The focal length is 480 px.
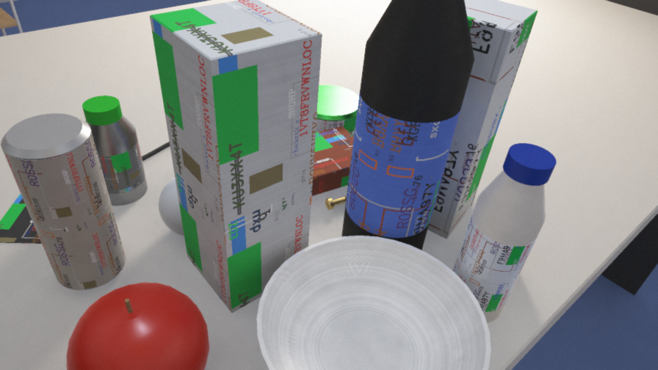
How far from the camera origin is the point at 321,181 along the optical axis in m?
0.486

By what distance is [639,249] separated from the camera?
130.8 centimetres

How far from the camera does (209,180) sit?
306mm

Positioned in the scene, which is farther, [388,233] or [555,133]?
[555,133]

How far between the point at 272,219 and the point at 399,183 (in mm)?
98

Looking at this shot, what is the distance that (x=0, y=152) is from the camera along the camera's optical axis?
1.680ft

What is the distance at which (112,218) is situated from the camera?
14.53 inches

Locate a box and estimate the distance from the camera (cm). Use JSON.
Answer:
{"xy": [240, 137], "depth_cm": 28.4}

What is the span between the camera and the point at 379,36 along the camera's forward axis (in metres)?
0.318

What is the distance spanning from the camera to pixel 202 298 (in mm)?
383

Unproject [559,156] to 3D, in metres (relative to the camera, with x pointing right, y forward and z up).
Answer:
(0.283, 0.587, 0.035)

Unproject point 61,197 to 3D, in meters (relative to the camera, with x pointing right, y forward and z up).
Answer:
(-0.179, 0.320, -0.009)

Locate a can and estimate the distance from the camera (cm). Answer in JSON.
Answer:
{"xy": [66, 197], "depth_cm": 32.2}

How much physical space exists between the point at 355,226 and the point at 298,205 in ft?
0.236

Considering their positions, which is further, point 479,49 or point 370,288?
point 370,288

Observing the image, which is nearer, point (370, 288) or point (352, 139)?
point (370, 288)

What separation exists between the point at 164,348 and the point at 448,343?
0.197 meters

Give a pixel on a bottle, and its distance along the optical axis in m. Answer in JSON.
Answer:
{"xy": [116, 150], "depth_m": 0.425}

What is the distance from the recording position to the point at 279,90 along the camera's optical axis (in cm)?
28.5

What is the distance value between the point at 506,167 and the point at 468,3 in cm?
14.3
